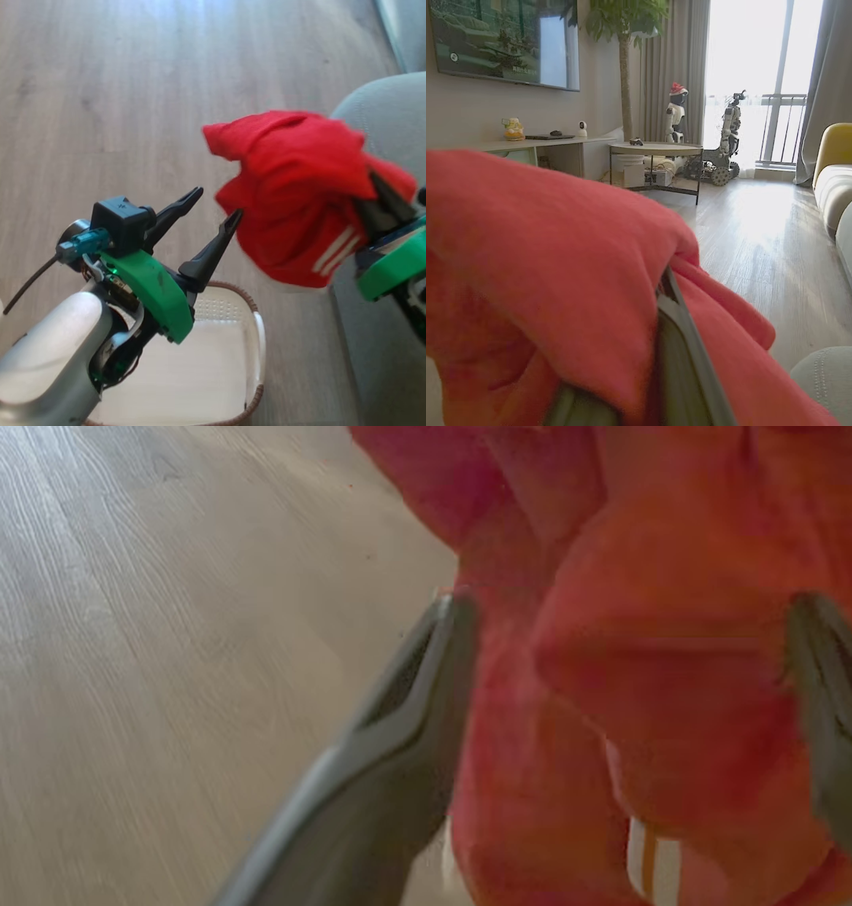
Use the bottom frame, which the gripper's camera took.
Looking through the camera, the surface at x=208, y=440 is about 1.39 m away.
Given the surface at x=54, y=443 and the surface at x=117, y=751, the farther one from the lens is the surface at x=54, y=443.
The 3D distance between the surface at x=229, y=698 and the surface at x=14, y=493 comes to 0.58 m.
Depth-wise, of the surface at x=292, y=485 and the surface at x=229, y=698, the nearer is the surface at x=229, y=698.
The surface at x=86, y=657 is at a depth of 0.99 m.
